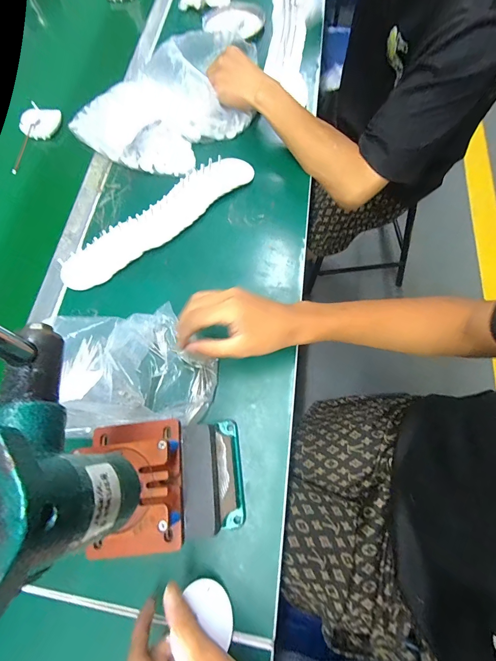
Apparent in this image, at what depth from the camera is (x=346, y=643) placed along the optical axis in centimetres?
44.6

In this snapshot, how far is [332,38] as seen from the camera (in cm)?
132.7

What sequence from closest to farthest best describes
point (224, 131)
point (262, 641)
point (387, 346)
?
point (262, 641) → point (387, 346) → point (224, 131)

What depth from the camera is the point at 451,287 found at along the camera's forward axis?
1303mm

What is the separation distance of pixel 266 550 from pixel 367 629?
219 mm

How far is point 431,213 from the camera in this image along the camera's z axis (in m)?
1.261

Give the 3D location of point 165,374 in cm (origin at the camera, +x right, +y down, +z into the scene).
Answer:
(-10.5, 5.6, 39.7)

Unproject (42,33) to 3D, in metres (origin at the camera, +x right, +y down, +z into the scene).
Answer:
(-0.642, -0.929, 0.972)

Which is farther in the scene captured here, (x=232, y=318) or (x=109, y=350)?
(x=109, y=350)

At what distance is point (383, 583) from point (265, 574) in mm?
186

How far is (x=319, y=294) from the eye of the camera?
1.252m

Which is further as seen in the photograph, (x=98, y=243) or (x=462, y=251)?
(x=462, y=251)

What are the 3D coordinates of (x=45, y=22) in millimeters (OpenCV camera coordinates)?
(-624, -950, 959)

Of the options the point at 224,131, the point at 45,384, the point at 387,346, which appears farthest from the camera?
the point at 224,131

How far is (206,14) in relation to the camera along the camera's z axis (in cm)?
66.4

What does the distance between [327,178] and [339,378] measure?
764 millimetres

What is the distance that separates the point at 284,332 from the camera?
13.36 inches

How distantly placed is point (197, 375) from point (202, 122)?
16.53 inches

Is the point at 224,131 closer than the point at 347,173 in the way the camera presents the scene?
No

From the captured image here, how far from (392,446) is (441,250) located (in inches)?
44.94

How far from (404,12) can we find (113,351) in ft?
2.078

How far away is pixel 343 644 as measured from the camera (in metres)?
0.445

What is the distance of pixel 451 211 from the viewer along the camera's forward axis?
1.253 meters
